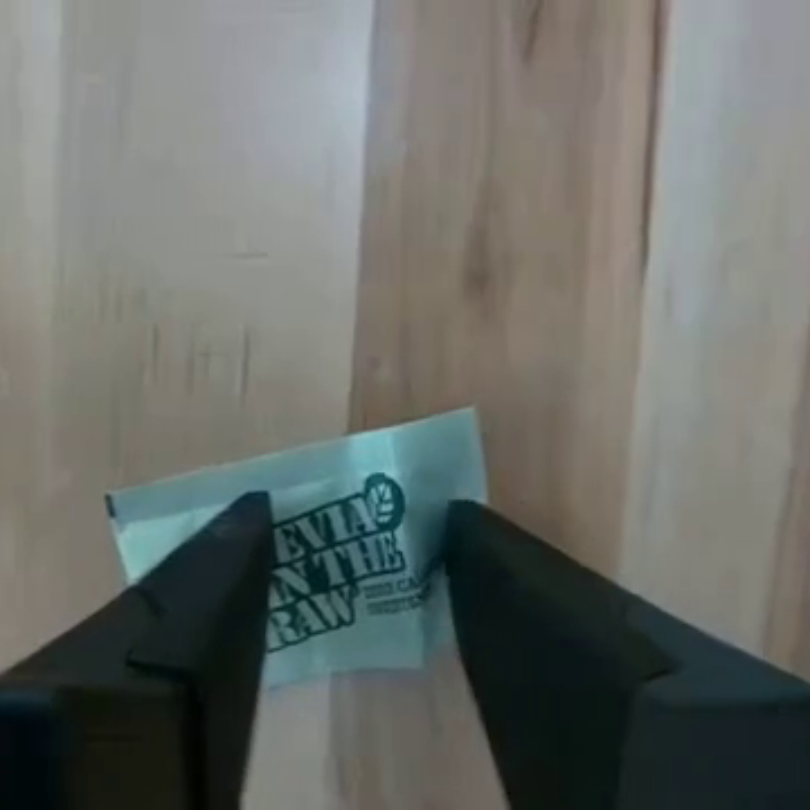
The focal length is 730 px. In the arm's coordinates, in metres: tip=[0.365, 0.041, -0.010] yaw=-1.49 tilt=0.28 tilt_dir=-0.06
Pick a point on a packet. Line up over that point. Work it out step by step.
Packet: pixel (311, 561)
Where the gripper would land: (367, 537)
Error right in the picture ≈ -0.008 m
Error up in the picture ≈ -0.004 m
Picture right, in the arm's axes = (cos(yaw), sin(yaw)) = (cos(-1.49), sin(-1.49)) = (0.081, -0.997)
Picture up, in the arm's axes = (-sin(yaw), cos(yaw)) = (0.997, 0.081)
Move = error right × picture right + error up × picture up = -0.008 × (0.081, -0.997) + (-0.004) × (0.997, 0.081) = (-0.005, 0.008) m
New position = tip + move = (0.365, 0.041) + (-0.005, 0.008) = (0.360, 0.049) m
Length of the move = √((-0.005)² + 0.008²) = 0.009 m
Lined up before the move (within 0.02 m)? 0.009 < 0.02, so yes
